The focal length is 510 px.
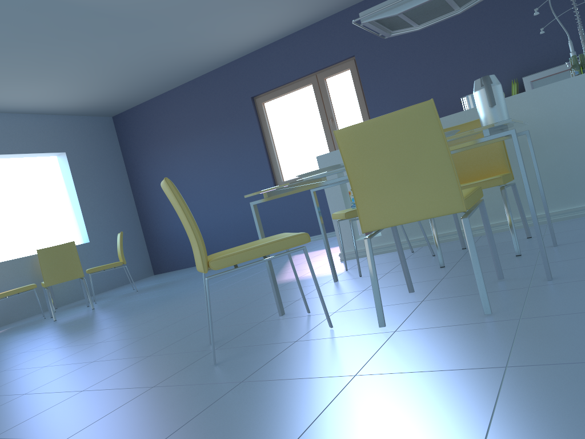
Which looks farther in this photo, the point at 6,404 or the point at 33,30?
the point at 33,30

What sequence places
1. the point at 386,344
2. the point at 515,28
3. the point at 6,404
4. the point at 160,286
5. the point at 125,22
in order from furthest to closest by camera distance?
the point at 160,286, the point at 515,28, the point at 125,22, the point at 6,404, the point at 386,344

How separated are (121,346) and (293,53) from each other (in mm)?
4464

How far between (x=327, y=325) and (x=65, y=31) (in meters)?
3.92

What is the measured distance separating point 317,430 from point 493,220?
2.48m

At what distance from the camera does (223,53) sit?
617 centimetres

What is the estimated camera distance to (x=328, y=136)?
6.10 metres

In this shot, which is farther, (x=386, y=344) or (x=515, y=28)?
(x=515, y=28)

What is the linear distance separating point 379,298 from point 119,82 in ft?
17.9

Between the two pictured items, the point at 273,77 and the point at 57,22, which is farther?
the point at 273,77

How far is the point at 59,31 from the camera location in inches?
176

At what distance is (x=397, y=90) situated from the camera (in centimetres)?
558

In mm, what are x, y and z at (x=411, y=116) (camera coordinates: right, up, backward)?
(373, 322, -1593)

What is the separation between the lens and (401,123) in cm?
161

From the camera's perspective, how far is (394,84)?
18.3 feet

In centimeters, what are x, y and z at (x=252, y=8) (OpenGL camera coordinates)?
(-40, 210, -507)

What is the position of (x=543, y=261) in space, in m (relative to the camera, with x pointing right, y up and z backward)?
(0.89, -0.15, -1.80)

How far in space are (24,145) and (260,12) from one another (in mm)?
3493

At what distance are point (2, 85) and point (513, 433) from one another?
19.5 feet

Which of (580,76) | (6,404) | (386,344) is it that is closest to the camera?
(386,344)

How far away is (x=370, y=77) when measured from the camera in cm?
571

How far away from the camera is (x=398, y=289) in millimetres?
2302

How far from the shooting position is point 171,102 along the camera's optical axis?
7.13 m
